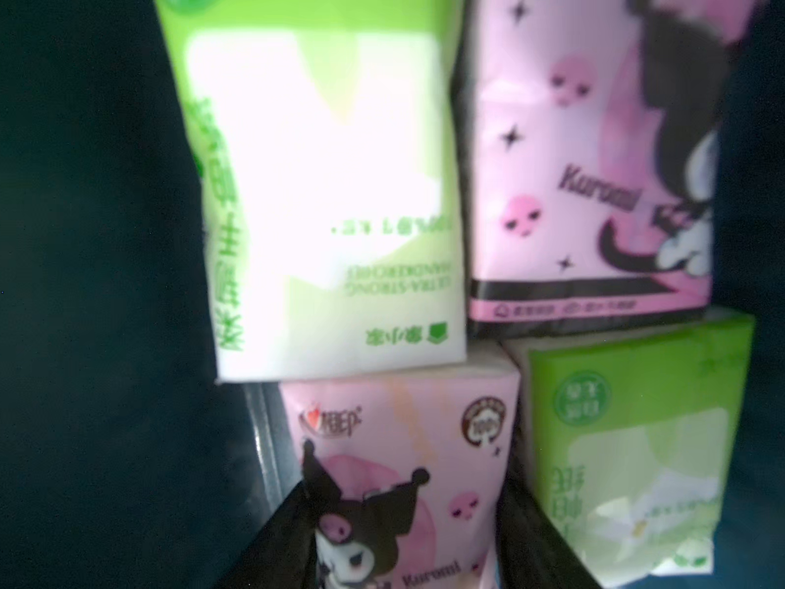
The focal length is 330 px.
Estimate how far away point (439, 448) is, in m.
0.068
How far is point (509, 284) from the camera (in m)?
0.061
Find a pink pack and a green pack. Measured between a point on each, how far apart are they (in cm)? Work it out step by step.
Pink pack: at (593, 82), depth: about 5.4 cm
Green pack: at (632, 399), depth: about 6.9 cm
Difference in the image plane: about 5.5 cm
Depth difference = 6.9 - 5.4 = 1.5 cm
Distance = sqrt(difference in the image plane^2 + depth difference^2) = sqrt(5.5^2 + 1.5^2) = 5.7 cm
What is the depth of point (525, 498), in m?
0.080
